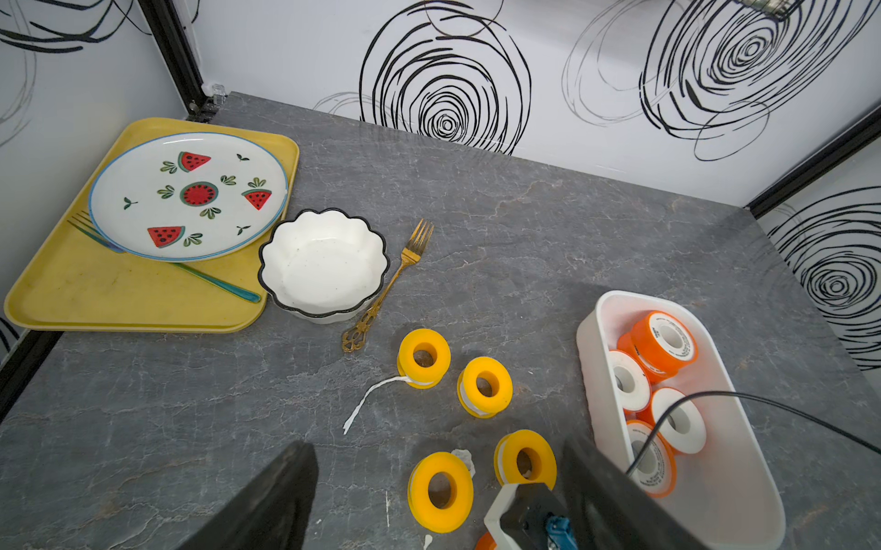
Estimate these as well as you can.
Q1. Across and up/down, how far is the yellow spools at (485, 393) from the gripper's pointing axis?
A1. Right by 5.6 cm / down by 18.7 cm.

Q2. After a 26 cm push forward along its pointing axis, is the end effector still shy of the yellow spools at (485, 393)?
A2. No.

